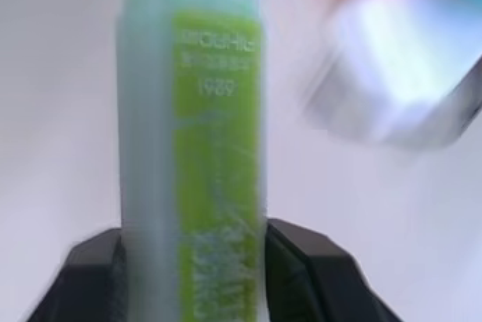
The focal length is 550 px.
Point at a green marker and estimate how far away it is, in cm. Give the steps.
Position in the image: (191, 151)
Opposite edges: (127, 251), (262, 249)
Span in the image = √((262 - 127)² + (251 - 249)²) = 135 px
Real span ≈ 2.3 cm
Depth = focal length × real span / span in the image = 550 × 2.3 / 135 = 9.4 cm
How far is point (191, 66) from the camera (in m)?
0.089
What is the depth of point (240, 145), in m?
0.092
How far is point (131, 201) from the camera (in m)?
0.091
